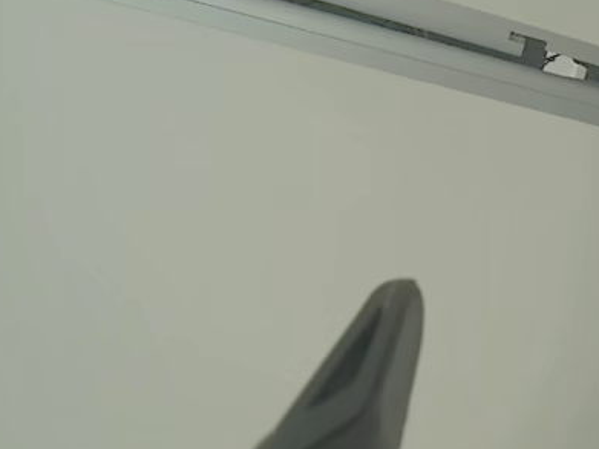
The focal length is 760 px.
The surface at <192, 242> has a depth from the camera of 851 millimeters.
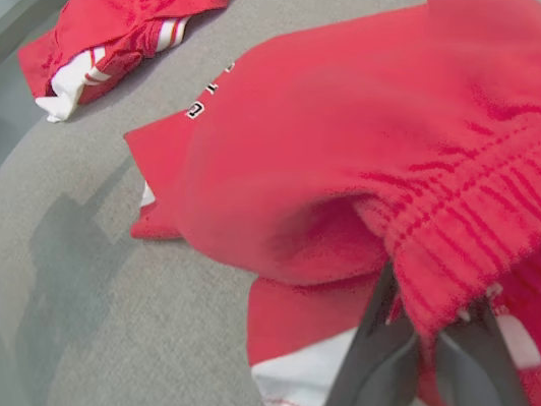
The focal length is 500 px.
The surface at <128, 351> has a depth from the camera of 270 millimeters.
